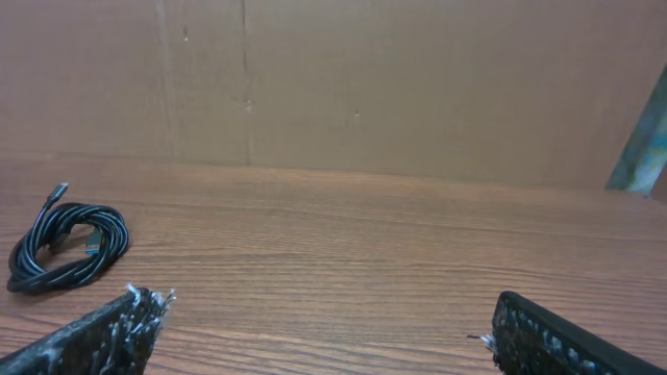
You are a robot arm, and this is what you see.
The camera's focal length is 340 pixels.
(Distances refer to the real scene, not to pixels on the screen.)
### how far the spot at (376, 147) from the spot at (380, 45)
6.7in

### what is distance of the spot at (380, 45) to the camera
21.3in

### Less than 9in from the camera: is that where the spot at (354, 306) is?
no

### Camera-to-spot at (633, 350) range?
12.0in

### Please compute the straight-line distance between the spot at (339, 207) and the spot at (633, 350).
13.8in

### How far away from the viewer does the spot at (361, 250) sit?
16.4in

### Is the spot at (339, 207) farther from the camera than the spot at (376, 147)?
no

